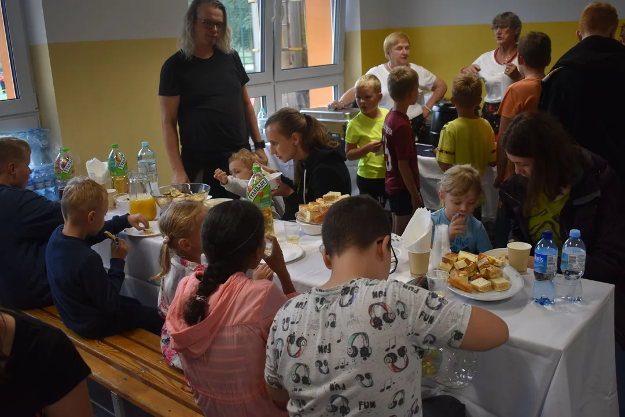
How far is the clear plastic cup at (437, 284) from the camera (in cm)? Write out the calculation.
Opposite edges: (438, 269), (438, 294)
Real size ~ 7.8 cm
Apparent size = 294 - 269 = 25 px
Focal length ~ 540 px
Depth = focal length * real size / apparent size = 540 * 7.8 / 25 = 168.5 cm
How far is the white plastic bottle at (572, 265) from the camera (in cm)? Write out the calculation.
Opposite edges: (576, 229), (569, 300)
Real size ~ 21.6 cm
Apparent size = sqrt((576 - 569)**2 + (300 - 229)**2) = 71 px
Depth = focal length * real size / apparent size = 540 * 21.6 / 71 = 164.3 cm
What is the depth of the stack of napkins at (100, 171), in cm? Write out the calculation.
Opposite edges: (106, 161), (106, 189)
Real size ~ 16.1 cm
Apparent size = 189 - 161 = 28 px
Depth = focal length * real size / apparent size = 540 * 16.1 / 28 = 310.5 cm
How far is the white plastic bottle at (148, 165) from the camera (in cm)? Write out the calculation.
Opposite edges: (147, 141), (151, 189)
Real size ~ 32.4 cm
Apparent size = sqrt((151 - 147)**2 + (189 - 141)**2) = 48 px
Depth = focal length * real size / apparent size = 540 * 32.4 / 48 = 364.5 cm
